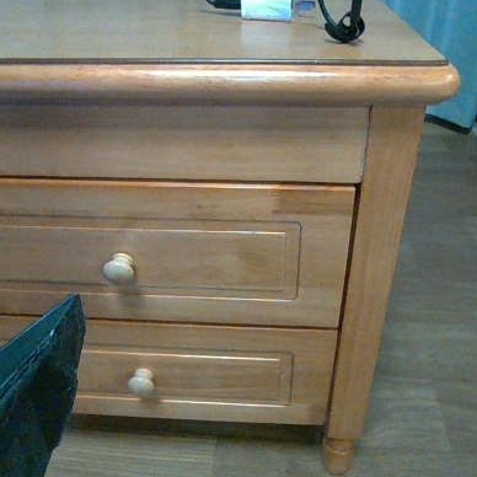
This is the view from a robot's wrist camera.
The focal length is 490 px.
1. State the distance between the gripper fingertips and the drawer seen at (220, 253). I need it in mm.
301 millimetres
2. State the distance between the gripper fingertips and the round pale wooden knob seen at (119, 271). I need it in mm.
319 millimetres
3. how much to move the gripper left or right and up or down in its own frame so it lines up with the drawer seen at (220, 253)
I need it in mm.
22 millimetres to the left, then 170 millimetres down
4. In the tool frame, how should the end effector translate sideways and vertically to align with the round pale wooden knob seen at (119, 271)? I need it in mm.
104 millimetres to the left, then 182 millimetres down
